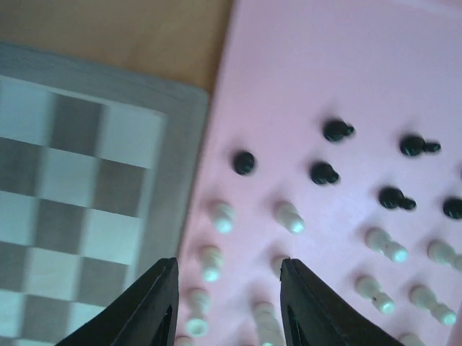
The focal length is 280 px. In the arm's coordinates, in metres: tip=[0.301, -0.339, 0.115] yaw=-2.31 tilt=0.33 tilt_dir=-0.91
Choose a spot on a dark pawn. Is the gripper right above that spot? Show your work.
Dark pawn: pixel (392, 198)
Where the gripper would land: (223, 213)
Error right in the image ~ 0.114 m
Error up in the image ~ 0.007 m
Image right, in the arm's axes = (cos(yaw), sin(yaw)) = (cos(-2.31), sin(-2.31)) = (-0.674, -0.739)
Image up, in the arm's axes = (-sin(yaw), cos(yaw)) = (0.739, -0.674)
Move = error right * image right + error up * image up = 0.114 * (-0.674, -0.739) + 0.007 * (0.739, -0.674) = (-0.072, -0.089) m
Goal = tip + move = (0.301, -0.339) + (-0.072, -0.089) = (0.229, -0.428) m
Distance to move = sqrt((-0.072)**2 + (-0.089)**2) = 0.114 m
Lined up (within 0.02 m)? 0.114 >= 0.02, so no
